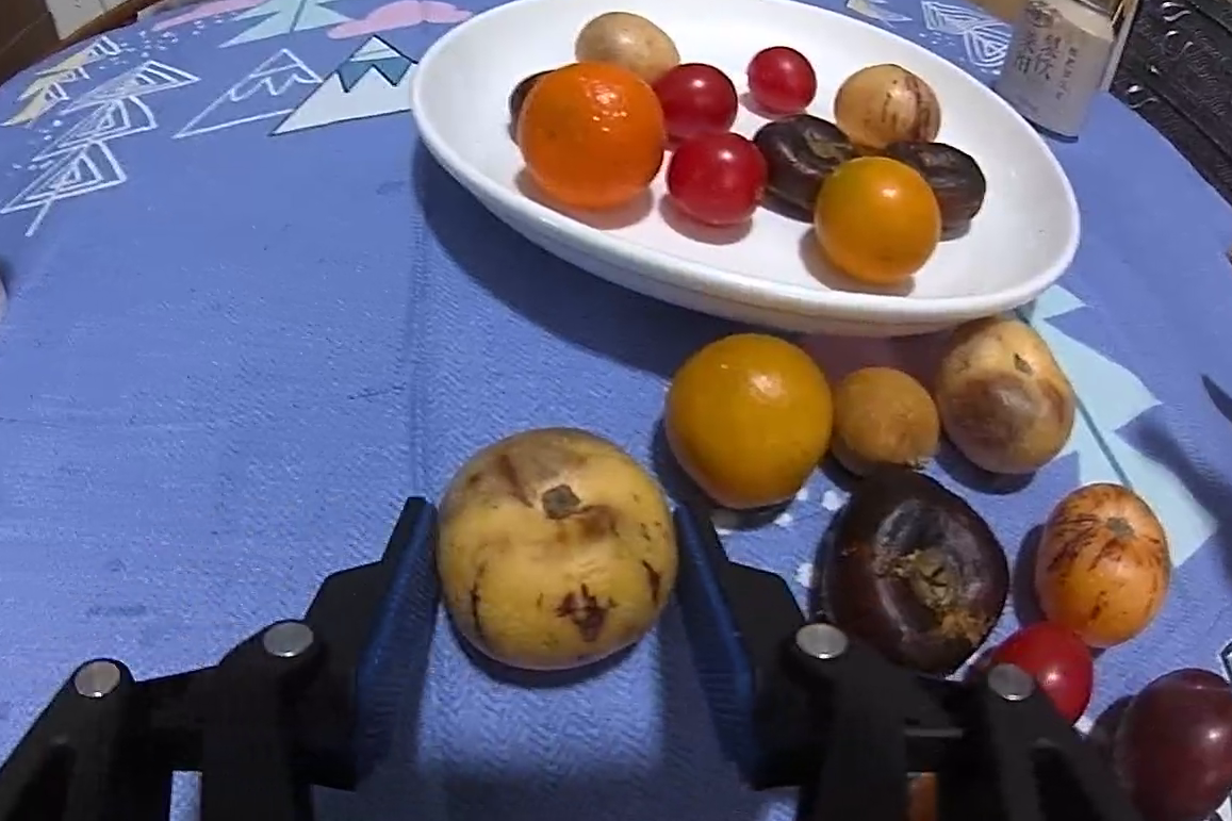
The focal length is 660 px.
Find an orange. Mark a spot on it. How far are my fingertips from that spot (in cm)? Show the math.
Where the fingertips would meet: pixel (551, 526), depth ≈ 13.1 cm
Orange: pixel (589, 132), depth ≈ 17.7 cm
Ahead = object depth - fingertip depth = 17.7 - 13.1 = 4.6 cm
Right of the fingertips ≈ 1.1 cm
Down from the fingertips ≈ -9.8 cm
Total distance = √(ahead² + right² + down²) = √(4.6² + 1.1² + (-9.8)²) = 10.9 cm
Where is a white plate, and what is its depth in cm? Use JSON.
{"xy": [453, 79], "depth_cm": 23.1}
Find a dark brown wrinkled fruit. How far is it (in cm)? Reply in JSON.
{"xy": [914, 569], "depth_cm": 11.2}
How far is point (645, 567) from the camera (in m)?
0.102
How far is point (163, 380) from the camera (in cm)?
17.0
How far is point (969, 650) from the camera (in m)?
0.104
